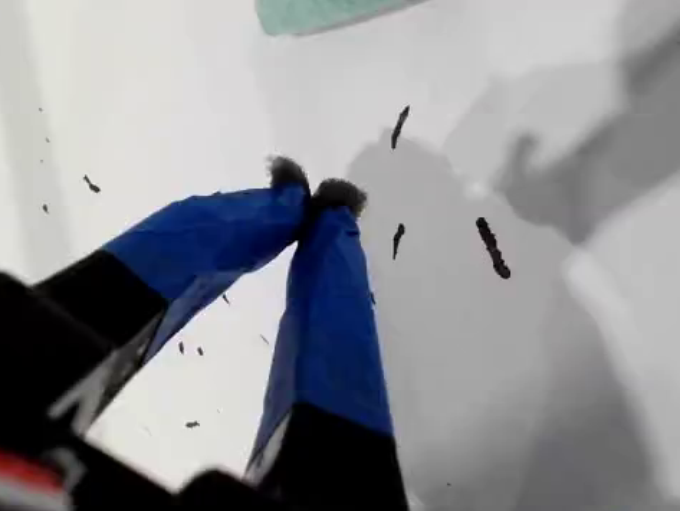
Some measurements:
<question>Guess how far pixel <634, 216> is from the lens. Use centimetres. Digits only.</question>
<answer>15.4</answer>
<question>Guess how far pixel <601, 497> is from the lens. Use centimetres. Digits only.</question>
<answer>16.9</answer>
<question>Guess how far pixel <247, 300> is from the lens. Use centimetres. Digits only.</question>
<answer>21.5</answer>
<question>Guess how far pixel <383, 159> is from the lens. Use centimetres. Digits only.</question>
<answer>18.2</answer>
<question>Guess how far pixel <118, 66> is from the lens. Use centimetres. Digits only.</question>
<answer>23.3</answer>
